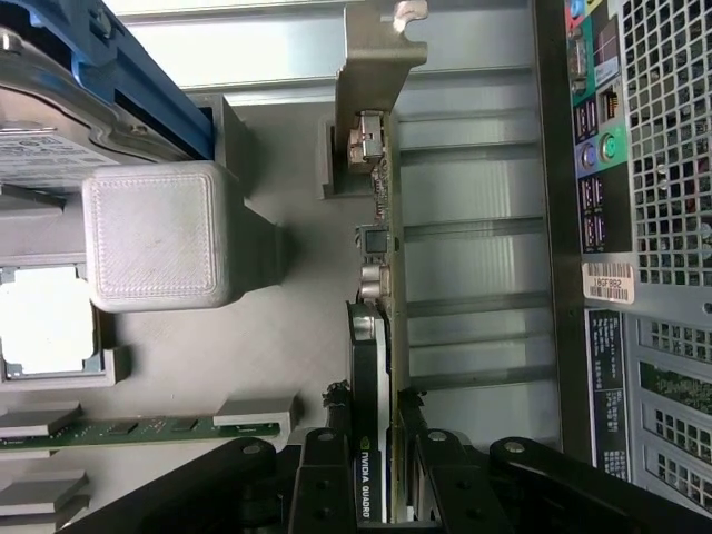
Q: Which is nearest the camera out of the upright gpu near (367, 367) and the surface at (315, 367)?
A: upright gpu near (367, 367)
